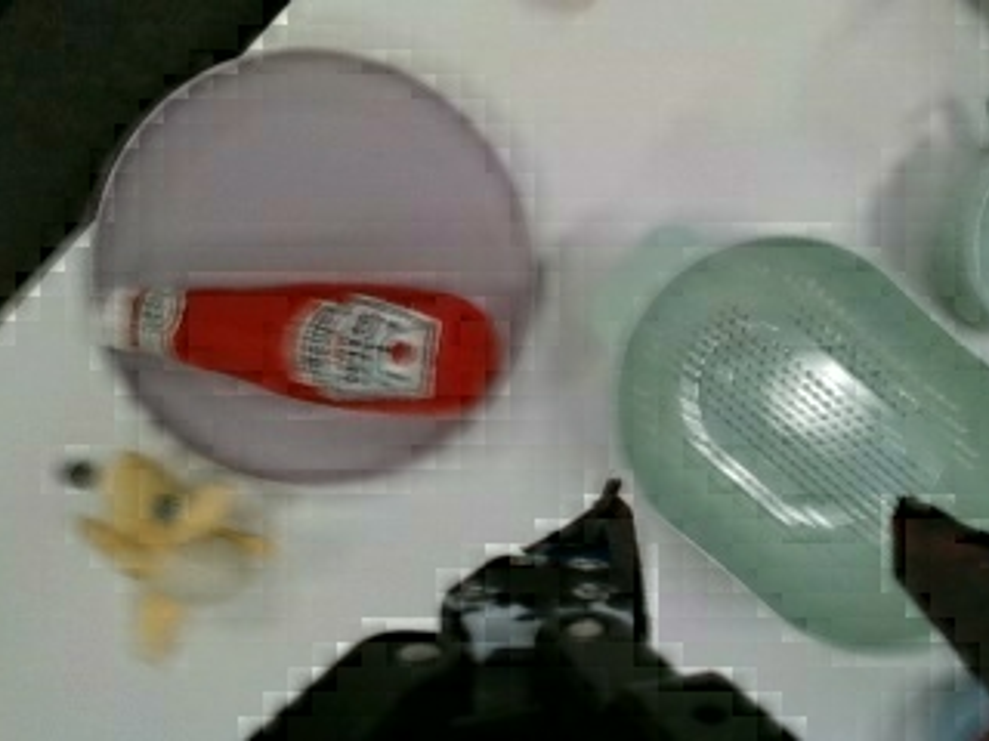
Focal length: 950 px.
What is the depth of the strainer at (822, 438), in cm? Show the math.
Real span: about 17.6 cm
Opposite edges: (717, 560), (930, 316)
Apparent span = sqrt((930 - 717)^2 + (560 - 316)^2) = 324 px
Depth = focal length * real span / apparent span = 950 * 17.6 / 324 = 51.6 cm
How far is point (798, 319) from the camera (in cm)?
52.8
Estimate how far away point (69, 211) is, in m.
1.269
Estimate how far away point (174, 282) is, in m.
0.544
